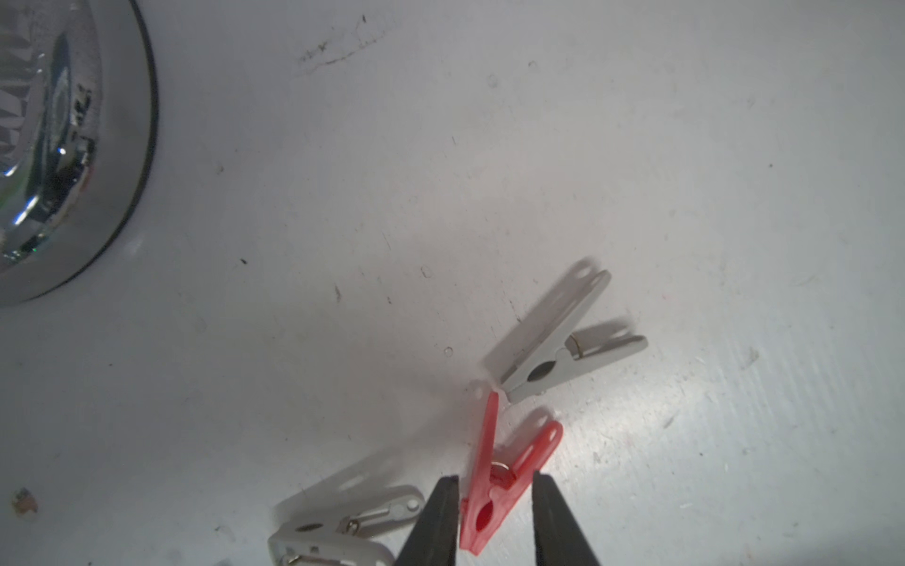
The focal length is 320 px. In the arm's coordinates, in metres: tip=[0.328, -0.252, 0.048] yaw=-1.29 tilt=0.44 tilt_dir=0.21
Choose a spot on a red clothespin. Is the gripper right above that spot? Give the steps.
Red clothespin: pixel (498, 485)
Going straight down, the gripper lands at: (469, 425)
Error right in the picture ≈ 0.011 m
Error up in the picture ≈ -0.020 m
Picture right, in the arm's axes = (cos(yaw), sin(yaw)) = (cos(-1.29), sin(-1.29)) = (0.277, -0.961)
Picture up, in the arm's axes = (-sin(yaw), cos(yaw)) = (0.961, 0.277)
Move = error right · picture right + error up · picture up = 0.011 · (0.277, -0.961) + (-0.020) · (0.961, 0.277) = (-0.016, -0.016) m
Goal = tip + move = (0.328, -0.252) + (-0.016, -0.016) = (0.312, -0.268) m
Length of the move = √((-0.016)² + (-0.016)²) = 0.023 m
Lined up (within 0.02 m)? 0.023 ≥ 0.02, so no
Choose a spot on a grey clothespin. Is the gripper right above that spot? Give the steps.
Grey clothespin: pixel (562, 353)
Going straight down, the gripper lands at: (469, 425)
Error right in the picture ≈ 0.038 m
Error up in the picture ≈ 0.028 m
Picture right, in the arm's axes = (cos(yaw), sin(yaw)) = (cos(-1.29), sin(-1.29)) = (0.277, -0.961)
Picture up, in the arm's axes = (-sin(yaw), cos(yaw)) = (0.961, 0.277)
Move = error right · picture right + error up · picture up = 0.038 · (0.277, -0.961) + 0.028 · (0.961, 0.277) = (0.037, -0.029) m
Goal = tip + move = (0.328, -0.252) + (0.037, -0.029) = (0.365, -0.281) m
Length of the move = √(0.037² + (-0.029)²) = 0.047 m
Lined up (within 0.02 m)? 0.047 ≥ 0.02, so no
